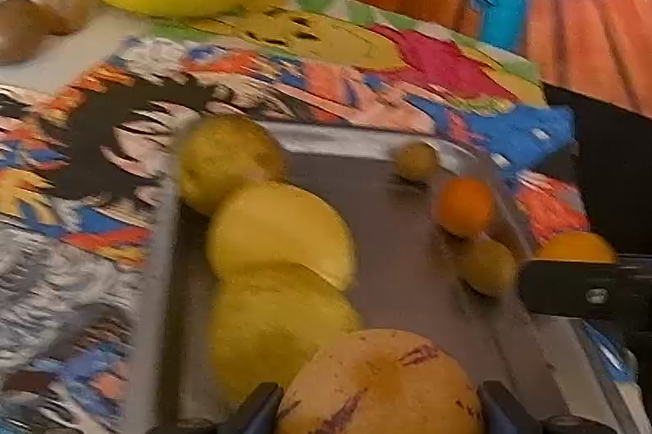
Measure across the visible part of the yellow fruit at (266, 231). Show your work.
Real size ≈ 6.0 cm
Edge pixels: (210, 226), (352, 240)
Apparent size = √((352 - 210)² + (240 - 226)²) = 143 px
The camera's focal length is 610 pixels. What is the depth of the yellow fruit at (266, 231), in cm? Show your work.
Depth = focal length · real size / apparent size = 610 · 6.0 / 143 = 25.6 cm
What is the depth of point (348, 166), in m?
0.38
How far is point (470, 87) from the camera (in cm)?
56.2
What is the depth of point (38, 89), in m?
0.37
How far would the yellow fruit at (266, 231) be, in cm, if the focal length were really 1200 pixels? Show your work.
Depth = focal length · real size / apparent size = 1200 · 6.0 / 143 = 50.3 cm
